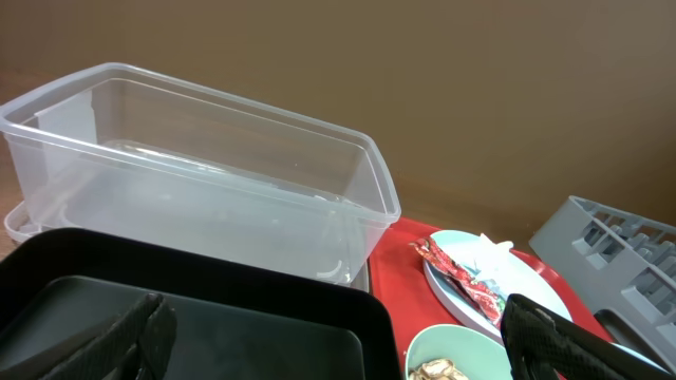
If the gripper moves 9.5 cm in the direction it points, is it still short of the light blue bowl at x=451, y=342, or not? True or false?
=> True.
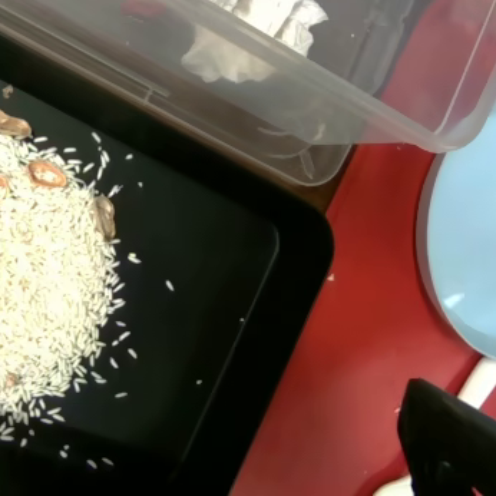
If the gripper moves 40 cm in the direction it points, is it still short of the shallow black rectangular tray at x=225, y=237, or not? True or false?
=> False.
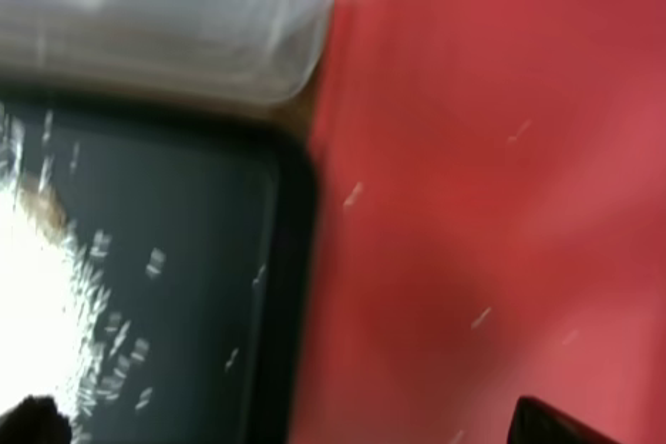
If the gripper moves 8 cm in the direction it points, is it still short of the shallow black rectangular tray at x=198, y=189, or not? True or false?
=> True.
